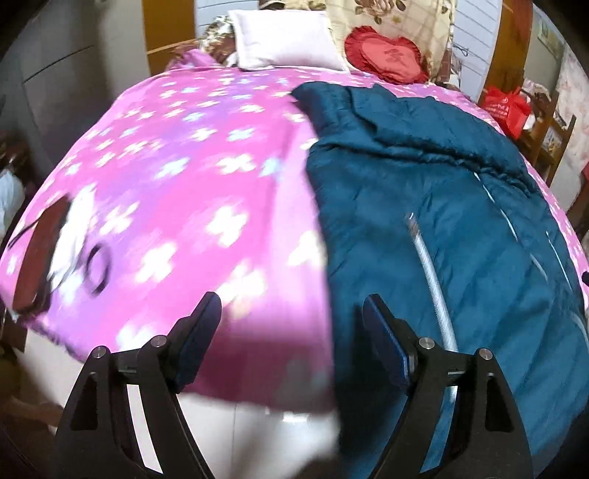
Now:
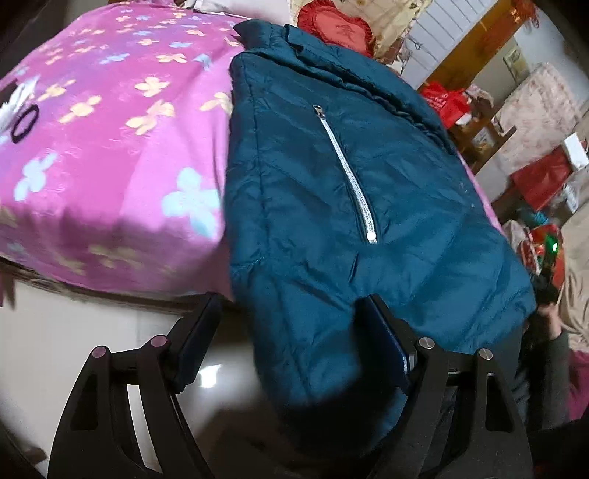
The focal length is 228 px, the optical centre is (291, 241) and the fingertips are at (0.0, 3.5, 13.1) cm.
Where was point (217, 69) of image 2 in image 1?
[291, 176]
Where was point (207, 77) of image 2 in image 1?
[285, 197]
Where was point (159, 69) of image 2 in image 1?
[227, 186]
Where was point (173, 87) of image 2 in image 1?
[253, 227]
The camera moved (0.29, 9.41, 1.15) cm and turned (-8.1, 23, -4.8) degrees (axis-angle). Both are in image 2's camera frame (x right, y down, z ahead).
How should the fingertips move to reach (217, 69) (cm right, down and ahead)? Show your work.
Same point in image 1: (291, 176)
Lens distortion: too large to triangulate
Depth ≈ 19.7 cm
Right of the camera ≈ -8.6 cm
Down from the camera ≈ -19.9 cm
Offset = (right, down, depth) - fingertips = (-8.6, -19.9, 19.7) - (0.0, 3.5, 13.1) = (-8.6, -23.4, 6.6) cm
Between the fingers? no
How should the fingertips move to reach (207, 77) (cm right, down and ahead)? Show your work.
Same point in image 1: (285, 197)
Lens distortion: too large to triangulate
Depth ≈ 17.9 cm
Right of the camera ≈ -8.7 cm
Down from the camera ≈ -17.0 cm
Offset = (right, down, depth) - fingertips = (-8.7, -17.0, 17.9) - (0.0, 3.5, 13.1) = (-8.7, -20.5, 4.8) cm
Between the fingers? no
